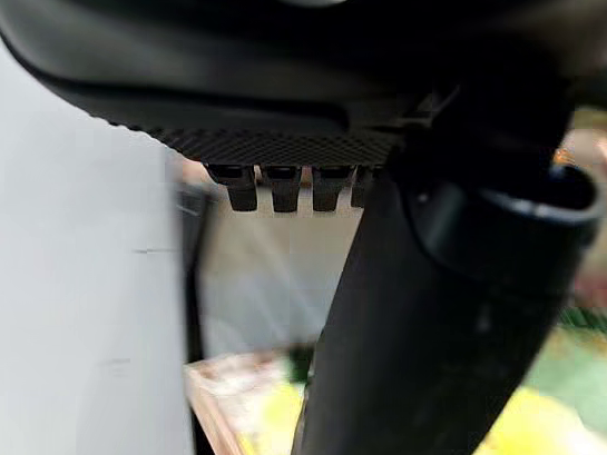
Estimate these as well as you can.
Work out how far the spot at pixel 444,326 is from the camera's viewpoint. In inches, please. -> 2.3
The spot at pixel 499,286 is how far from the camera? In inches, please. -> 2.1
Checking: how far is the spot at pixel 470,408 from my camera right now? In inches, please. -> 2.6
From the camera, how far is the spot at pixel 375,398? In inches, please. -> 2.7
